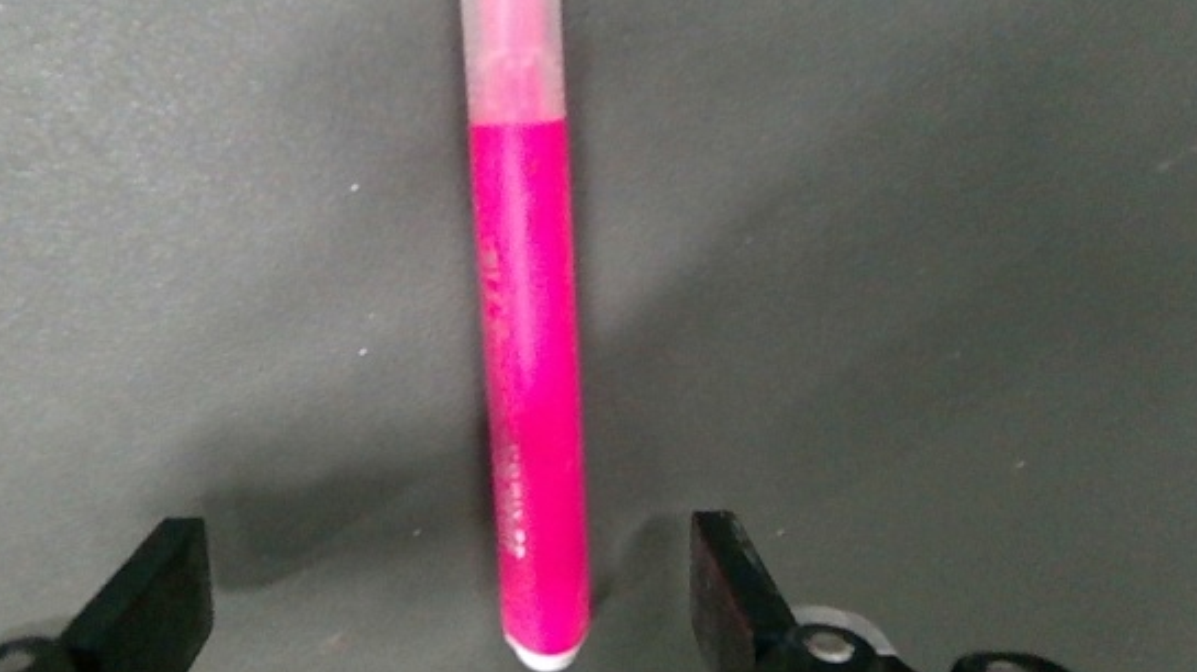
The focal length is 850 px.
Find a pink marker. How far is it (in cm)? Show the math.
Position in the image: (528, 374)
Edge pixels: (477, 276), (575, 270)
Size in pixels = sqrt((575 - 477)^2 + (276 - 270)^2) = 98 px
Actual size: about 1.6 cm
Depth = focal length * actual size / size in pixels = 850 * 1.6 / 98 = 13.9 cm
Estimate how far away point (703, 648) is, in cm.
14.2
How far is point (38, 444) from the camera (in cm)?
14.8
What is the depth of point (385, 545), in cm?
15.7
